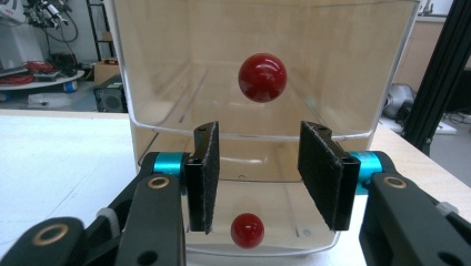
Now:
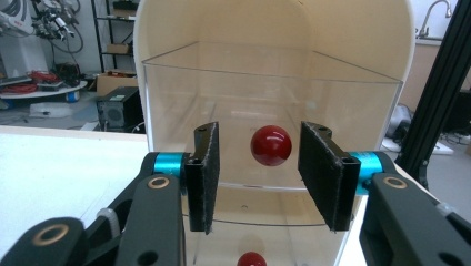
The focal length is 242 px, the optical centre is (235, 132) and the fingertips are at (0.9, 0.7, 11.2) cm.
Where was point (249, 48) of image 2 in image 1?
[244, 8]
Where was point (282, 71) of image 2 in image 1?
[279, 32]
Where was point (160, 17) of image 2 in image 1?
out of view
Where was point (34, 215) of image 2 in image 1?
[22, 190]
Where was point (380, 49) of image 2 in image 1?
out of view
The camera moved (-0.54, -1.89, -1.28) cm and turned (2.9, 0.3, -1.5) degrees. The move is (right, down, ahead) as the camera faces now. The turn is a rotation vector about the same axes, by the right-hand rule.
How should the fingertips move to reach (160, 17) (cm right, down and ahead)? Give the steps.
Match in image 1: out of view, so can't triangulate
Depth by eye ≈ 13.6 cm
Right of the camera = (x − centre x) × depth ÷ focal length = (160 − 235) × 13.6 ÷ 242 = -4.2 cm
Down from the camera = (y − centre y) × depth ÷ focal length = (17 − 132) × 13.6 ÷ 242 = -6.5 cm
From the fingertips = (right, down, depth) − fingertips = (-4.2, -6.5, 13.6) − (0.9, 0.7, 11.2) = (-5.1, -7.2, 2.4) cm
Would the fingertips close on that exact spot? no
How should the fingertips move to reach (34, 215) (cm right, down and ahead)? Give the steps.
Match in image 1: (22, 190)
Lens distortion: small
Without the rotation = (22, 190) rotated by (-2.9, -0.3, 1.5) degrees = (15, 198)
Shift in x = 15 − 34 = -19 px
Pixels from centre = 15 − 235 = -220 px
Depth = (focal length × move right − pixels from centre × move ahead) ÷ shift = (242 × (-0.54) − (-220) × (-1.28)) ÷ (-19) = (-130.68 − 281.6) ÷ (-19) = -412.28 ÷ (-19) = 21.7 cm
Right of the camera = (x − centre x) × depth ÷ focal length = (34 − 235) × 21.7 ÷ 242 = -18.0 cm
Down from the camera = (y − centre y) × depth ÷ focal length = (215 − 132) × 21.7 ÷ 242 = 7.4 cm
From the fingertips = (right, down, depth) − fingertips = (-18.0, 7.4, 21.7) − (0.9, 0.7, 11.2) = (-18.9, 6.7, 10.5) cm
Would the fingertips close on that exact spot? no
